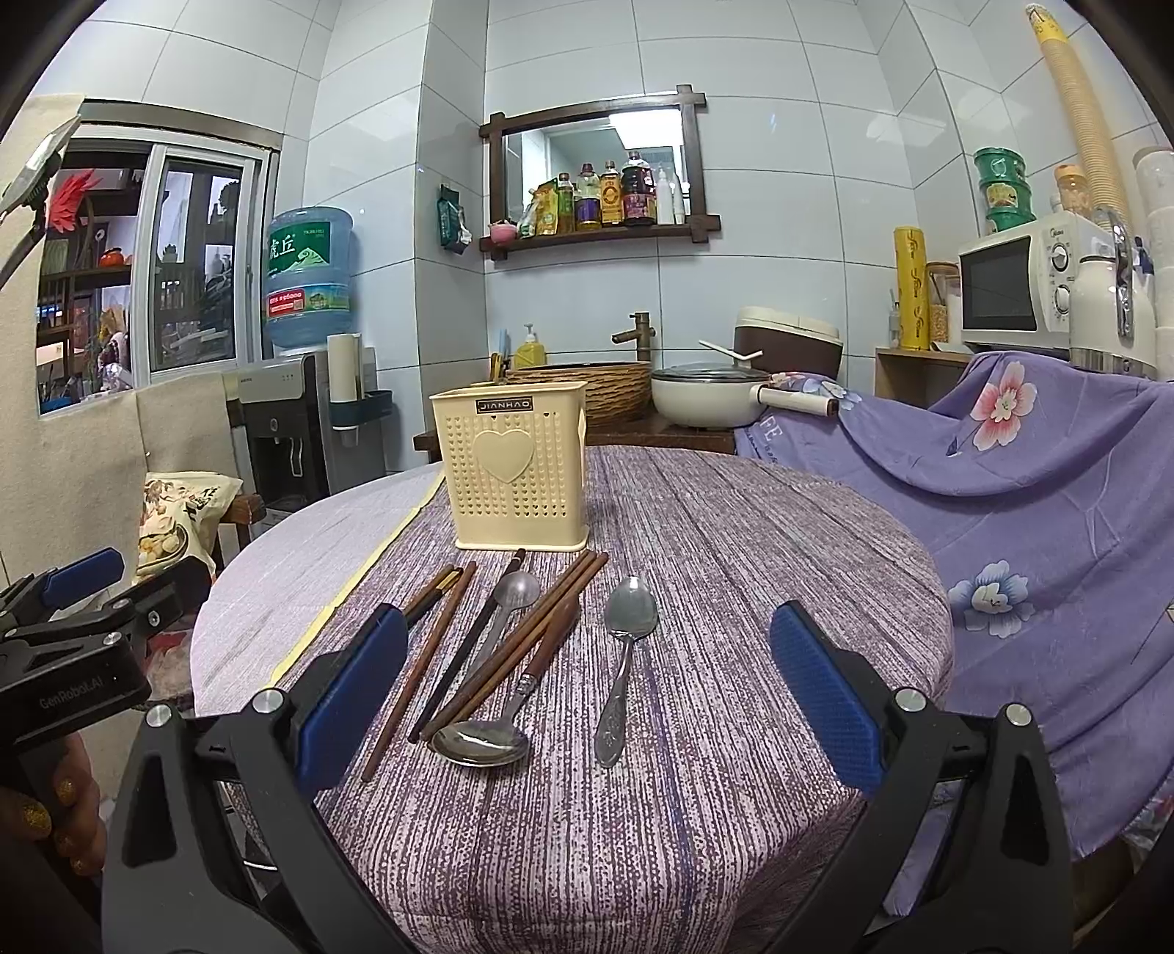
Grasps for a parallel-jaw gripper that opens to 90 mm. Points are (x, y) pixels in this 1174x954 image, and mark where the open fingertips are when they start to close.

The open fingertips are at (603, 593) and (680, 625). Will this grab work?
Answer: Yes

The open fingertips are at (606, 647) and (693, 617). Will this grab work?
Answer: No

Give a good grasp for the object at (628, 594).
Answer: [[590, 613], [671, 612]]

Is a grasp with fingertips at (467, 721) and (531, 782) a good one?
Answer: Yes

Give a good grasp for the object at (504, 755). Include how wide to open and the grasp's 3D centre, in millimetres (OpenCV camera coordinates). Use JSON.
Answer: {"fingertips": [[430, 727], [554, 774]], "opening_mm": 73, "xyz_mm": [-49, 136, 188]}

